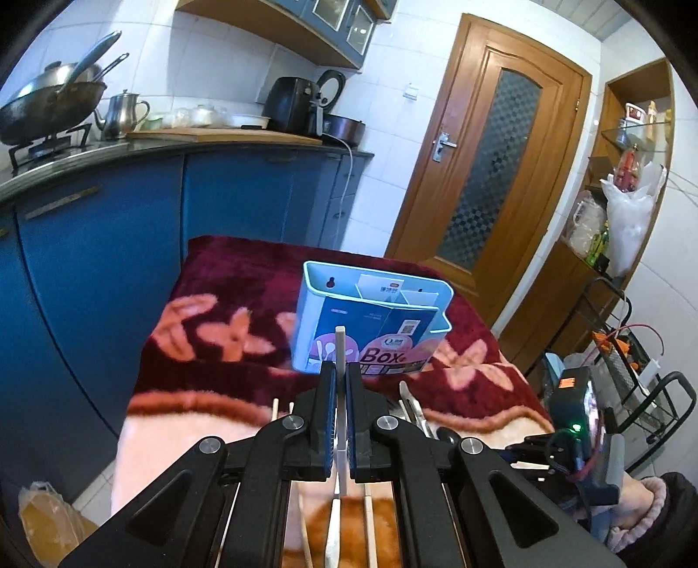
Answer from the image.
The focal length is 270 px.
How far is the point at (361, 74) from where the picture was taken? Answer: I'd estimate 1205 millimetres.
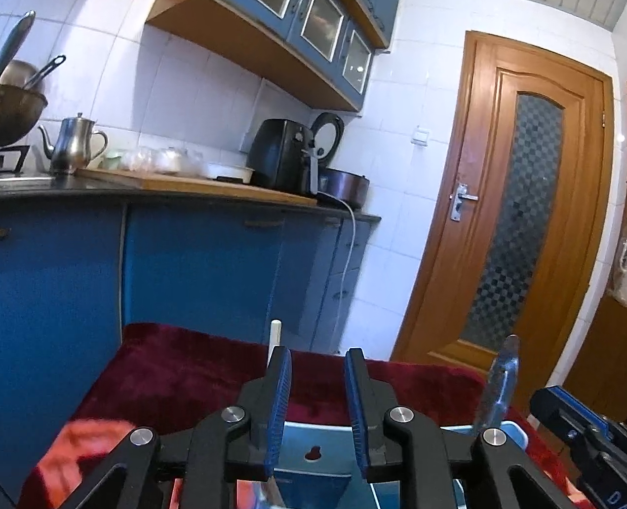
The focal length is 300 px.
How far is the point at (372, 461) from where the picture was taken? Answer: I'd estimate 61 millimetres.
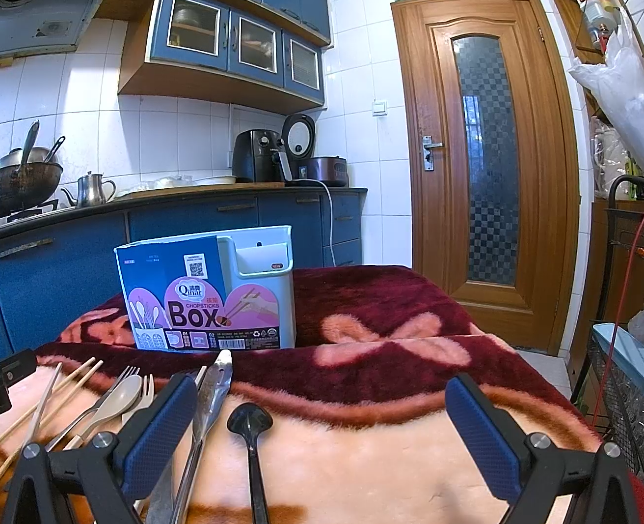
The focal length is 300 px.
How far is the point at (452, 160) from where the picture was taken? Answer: I'd estimate 1306 millimetres.
